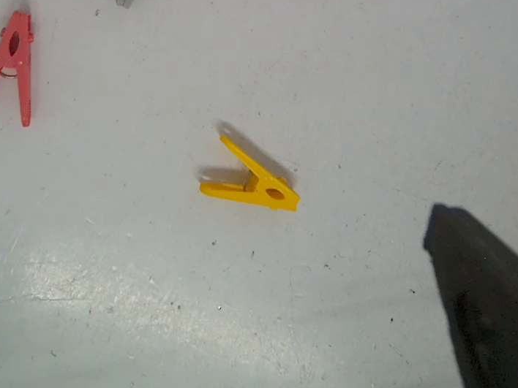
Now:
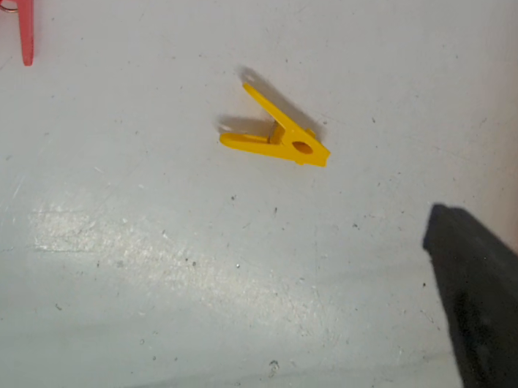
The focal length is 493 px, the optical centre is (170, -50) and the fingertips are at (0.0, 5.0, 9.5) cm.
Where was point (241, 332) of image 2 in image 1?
[223, 371]
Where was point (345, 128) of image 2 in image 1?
[314, 174]
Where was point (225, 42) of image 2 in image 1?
[203, 99]
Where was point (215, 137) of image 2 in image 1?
[196, 187]
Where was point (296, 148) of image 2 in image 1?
[269, 195]
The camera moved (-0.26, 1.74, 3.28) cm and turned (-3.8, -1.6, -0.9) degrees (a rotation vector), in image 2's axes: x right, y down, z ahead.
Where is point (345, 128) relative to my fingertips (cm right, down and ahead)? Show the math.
In image 1: (314, 174)
Lens distortion: small
Corrected for the turn = (314, 174) rotated by (3.8, 1.6, 0.9) degrees = (322, 140)
Parallax in x = 322 - 345 = -23 px
Pixels from centre = 322 - 170 = 152 px
Depth = (focal length · move right - pixels from centre · move ahead) / parallax = (493 · (-0.26) - 152 · 3.28) / (-23) = (-128.18 - 498.56) / (-23) = -626.74 / (-23) = 27.2 cm
Right of the camera ≈ 9.7 cm
Down from the camera ≈ 9.2 cm
From the fingertips = (right, down, depth) - fingertips = (9.7, 9.2, 27.2) - (0.0, 5.0, 9.5) = (9.7, 4.2, 17.7) cm
Between the fingers? no
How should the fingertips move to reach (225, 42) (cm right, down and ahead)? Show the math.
In image 1: (203, 99)
Lens distortion: small, but non-square pixels can throw off triangulation
Estimated depth ≈ 25.4 cm
Right of the camera ≈ 2.8 cm
Down from the camera ≈ 4.5 cm
From the fingertips = (right, down, depth) - fingertips = (2.8, 4.5, 25.4) - (0.0, 5.0, 9.5) = (2.8, -0.5, 15.9) cm
Between the fingers? no
